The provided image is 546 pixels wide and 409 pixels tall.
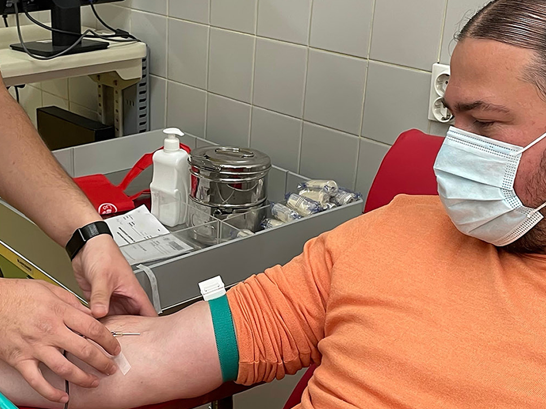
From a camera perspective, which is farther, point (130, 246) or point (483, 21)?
point (130, 246)

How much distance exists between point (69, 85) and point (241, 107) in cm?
74

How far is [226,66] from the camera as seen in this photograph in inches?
81.2

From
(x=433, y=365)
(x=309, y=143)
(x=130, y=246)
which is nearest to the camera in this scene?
(x=433, y=365)

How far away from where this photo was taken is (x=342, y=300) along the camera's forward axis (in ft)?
3.74

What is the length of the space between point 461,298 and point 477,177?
16cm

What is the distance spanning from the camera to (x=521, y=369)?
100 cm

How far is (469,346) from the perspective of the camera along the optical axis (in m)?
1.03

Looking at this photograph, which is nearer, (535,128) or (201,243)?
(535,128)

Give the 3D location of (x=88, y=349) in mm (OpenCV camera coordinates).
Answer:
(-238, 188, 1023)

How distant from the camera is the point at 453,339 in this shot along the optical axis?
104 centimetres

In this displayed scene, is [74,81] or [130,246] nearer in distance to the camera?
[130,246]

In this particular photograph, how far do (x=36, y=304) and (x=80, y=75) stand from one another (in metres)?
1.25

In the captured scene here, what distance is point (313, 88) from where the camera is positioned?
189 centimetres

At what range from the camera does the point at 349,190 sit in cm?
186

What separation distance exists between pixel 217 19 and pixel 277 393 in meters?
0.95

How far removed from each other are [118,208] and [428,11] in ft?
2.46

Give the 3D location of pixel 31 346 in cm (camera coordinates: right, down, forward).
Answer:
(-31, 18, 101)

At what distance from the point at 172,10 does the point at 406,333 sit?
53.8 inches

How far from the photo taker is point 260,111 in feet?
6.62

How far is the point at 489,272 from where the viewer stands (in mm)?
1094

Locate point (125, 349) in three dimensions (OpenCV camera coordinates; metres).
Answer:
(-0.21, 0.20, 1.12)

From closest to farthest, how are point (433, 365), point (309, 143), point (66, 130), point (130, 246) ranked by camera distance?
1. point (433, 365)
2. point (130, 246)
3. point (309, 143)
4. point (66, 130)
